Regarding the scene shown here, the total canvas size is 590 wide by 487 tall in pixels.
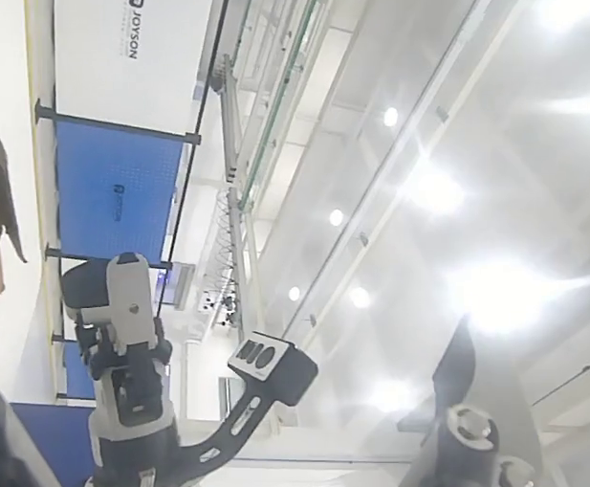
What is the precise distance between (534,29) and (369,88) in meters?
2.159

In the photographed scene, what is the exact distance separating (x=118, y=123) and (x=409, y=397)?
18.568 ft

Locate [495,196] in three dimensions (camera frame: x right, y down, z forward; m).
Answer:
(2.129, -0.490, 5.221)

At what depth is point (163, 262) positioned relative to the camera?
4380mm

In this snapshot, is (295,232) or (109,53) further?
(295,232)

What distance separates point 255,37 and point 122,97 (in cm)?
366.0

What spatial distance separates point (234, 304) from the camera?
24.859ft

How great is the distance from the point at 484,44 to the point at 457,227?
1939 millimetres

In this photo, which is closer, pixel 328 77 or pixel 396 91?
pixel 396 91

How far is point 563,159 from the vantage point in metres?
4.668

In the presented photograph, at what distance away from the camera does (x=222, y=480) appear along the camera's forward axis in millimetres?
7206

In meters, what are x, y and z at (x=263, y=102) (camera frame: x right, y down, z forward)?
(-0.453, -1.978, 6.629)

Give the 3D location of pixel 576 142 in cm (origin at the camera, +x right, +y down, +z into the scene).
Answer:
(255.8, -91.8, 453.7)

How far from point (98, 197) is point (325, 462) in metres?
5.930

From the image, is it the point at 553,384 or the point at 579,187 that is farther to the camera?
the point at 553,384

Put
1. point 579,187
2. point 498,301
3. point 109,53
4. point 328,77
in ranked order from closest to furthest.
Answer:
point 109,53 < point 579,187 < point 498,301 < point 328,77

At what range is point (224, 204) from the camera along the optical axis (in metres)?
7.079

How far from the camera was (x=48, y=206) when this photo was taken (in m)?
3.694

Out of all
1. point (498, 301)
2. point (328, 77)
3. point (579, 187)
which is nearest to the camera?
point (579, 187)

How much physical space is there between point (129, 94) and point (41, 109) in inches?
25.32

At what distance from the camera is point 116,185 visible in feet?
12.079

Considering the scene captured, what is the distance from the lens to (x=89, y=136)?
3368mm

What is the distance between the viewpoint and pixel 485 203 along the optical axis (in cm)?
531.5
